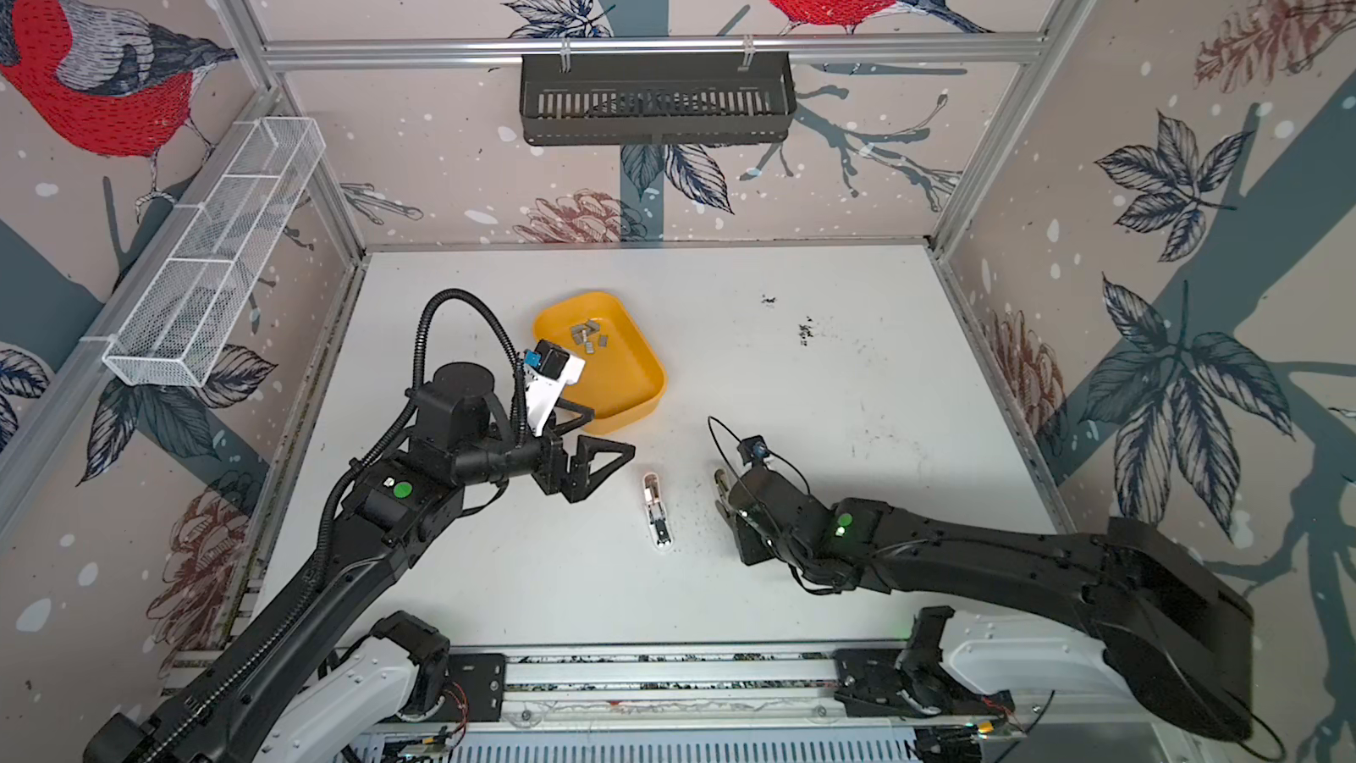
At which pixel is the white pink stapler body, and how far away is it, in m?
(658, 516), 0.867 m
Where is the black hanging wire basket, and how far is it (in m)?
(745, 98), 0.953 m
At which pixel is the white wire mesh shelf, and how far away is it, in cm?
(168, 340), 70.7 cm
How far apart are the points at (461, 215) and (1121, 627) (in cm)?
111.4
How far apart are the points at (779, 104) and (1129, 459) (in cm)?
67.4
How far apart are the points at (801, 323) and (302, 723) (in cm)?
89.8
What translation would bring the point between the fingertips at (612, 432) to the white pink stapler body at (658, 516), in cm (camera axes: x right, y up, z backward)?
6.3, -15.4, -16.1
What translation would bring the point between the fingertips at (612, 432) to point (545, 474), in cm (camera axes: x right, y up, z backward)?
-6.8, -2.7, 7.7
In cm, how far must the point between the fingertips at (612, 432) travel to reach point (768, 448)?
21.5
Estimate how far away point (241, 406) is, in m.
0.926
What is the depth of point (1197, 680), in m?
0.404
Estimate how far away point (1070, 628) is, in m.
0.477
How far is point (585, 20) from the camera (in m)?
0.947
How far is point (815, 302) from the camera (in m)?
1.144
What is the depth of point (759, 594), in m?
0.824
